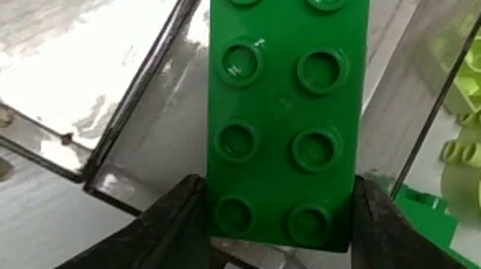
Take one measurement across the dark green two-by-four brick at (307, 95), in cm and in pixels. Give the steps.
Real size ≈ 3.1 cm
Edges: (210, 89), (362, 99)
Size in pixels = √((362 - 210)² + (99 - 89)²) = 152 px
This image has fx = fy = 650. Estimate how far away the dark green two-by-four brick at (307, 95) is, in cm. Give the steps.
Depth = focal length × real size / size in pixels = 650 × 3.1 / 152 = 13.3 cm
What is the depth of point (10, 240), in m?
0.22
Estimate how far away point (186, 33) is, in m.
0.23
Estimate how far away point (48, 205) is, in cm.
22.2
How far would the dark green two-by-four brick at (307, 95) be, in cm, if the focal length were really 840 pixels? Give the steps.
Depth = focal length × real size / size in pixels = 840 × 3.1 / 152 = 17.1 cm
